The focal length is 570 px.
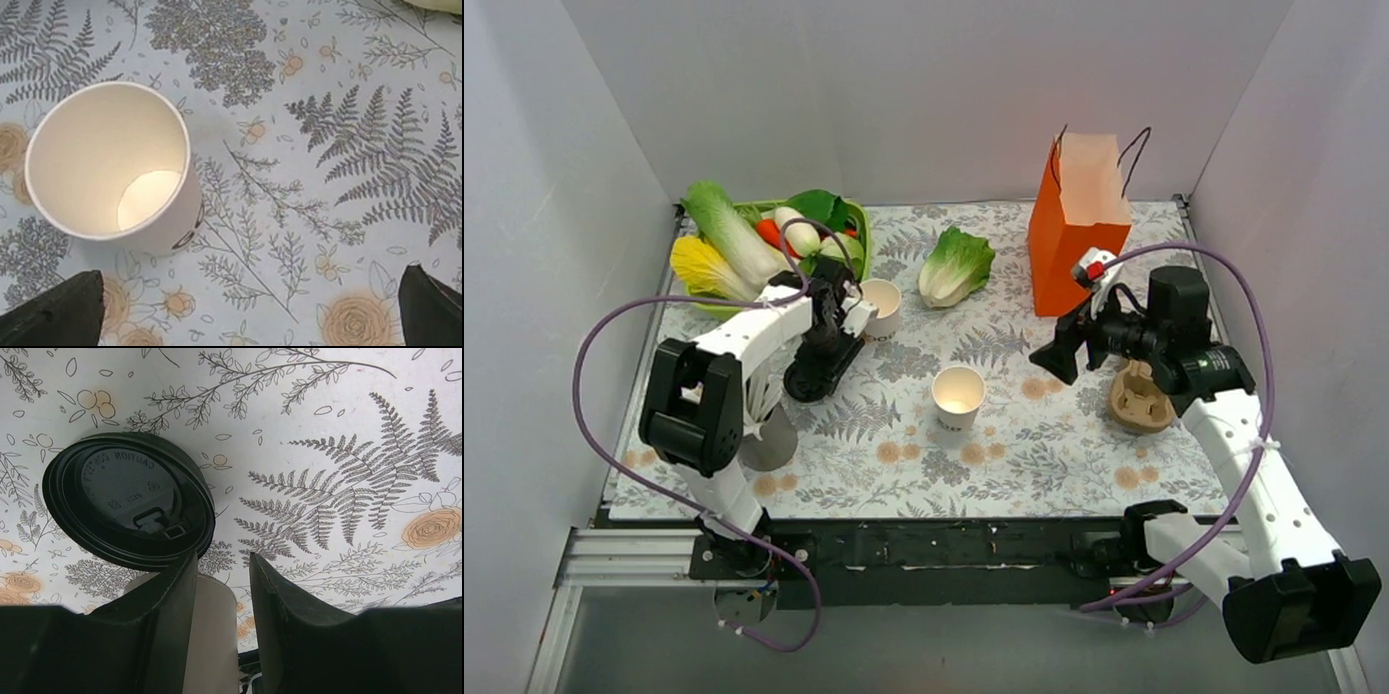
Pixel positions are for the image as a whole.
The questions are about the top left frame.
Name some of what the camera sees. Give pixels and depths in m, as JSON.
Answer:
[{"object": "table", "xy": [249, 280], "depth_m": 0.374}]

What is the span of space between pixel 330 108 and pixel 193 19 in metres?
0.131

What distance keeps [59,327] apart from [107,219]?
0.272 meters

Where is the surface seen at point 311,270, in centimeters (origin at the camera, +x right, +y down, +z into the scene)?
(5.3, 6.5, 37.0)

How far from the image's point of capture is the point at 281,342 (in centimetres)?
35.7

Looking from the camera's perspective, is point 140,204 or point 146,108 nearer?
point 146,108

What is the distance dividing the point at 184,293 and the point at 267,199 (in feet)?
0.277

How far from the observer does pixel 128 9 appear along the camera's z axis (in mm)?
462

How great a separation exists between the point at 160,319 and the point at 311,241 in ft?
0.372

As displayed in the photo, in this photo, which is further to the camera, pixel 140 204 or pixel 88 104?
pixel 140 204

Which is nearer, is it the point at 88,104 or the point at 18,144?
the point at 88,104

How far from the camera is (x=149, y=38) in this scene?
450 mm

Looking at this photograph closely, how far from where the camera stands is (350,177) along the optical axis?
387 mm

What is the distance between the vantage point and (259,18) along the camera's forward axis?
441 mm

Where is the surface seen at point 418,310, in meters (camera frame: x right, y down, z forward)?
(0.045, 0.033, 0.133)

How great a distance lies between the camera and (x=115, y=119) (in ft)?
1.111

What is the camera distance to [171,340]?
36.8 cm

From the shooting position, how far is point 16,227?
412 millimetres
